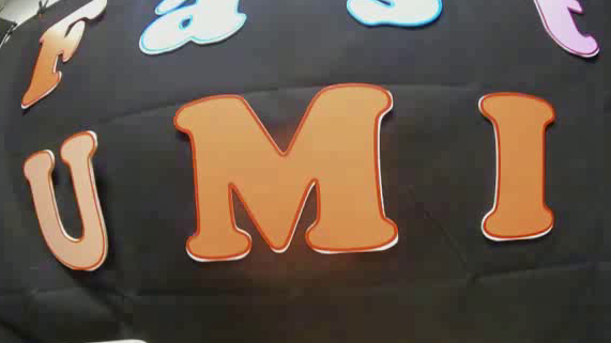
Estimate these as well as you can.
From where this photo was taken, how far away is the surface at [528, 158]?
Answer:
Roughly 54.0 cm from the viewpoint.
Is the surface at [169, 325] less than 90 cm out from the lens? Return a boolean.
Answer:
true
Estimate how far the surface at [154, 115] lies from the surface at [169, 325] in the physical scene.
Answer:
roughly 44.8 cm
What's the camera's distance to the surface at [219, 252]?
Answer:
It's roughly 56.2 cm from the lens.
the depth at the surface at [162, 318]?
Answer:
Somewhere near 56.4 cm.
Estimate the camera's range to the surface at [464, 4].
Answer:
Maybe 60.4 cm.
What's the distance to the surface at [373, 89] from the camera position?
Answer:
About 56.8 cm from the camera.
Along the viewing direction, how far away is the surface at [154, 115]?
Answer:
59.7 cm from the camera.
